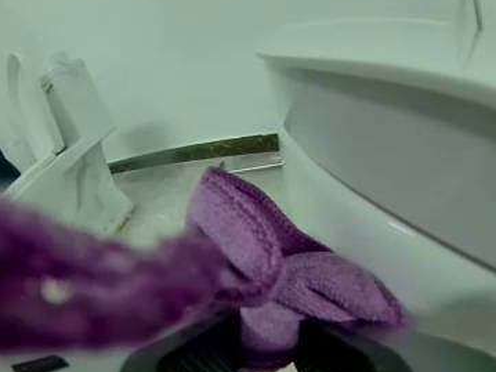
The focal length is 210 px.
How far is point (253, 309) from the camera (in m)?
0.090
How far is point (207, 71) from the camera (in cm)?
82.3
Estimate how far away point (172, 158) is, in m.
1.192
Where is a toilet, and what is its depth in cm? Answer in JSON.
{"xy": [78, 179], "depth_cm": 71.8}
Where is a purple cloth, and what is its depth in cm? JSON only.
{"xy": [286, 280], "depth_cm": 9.2}
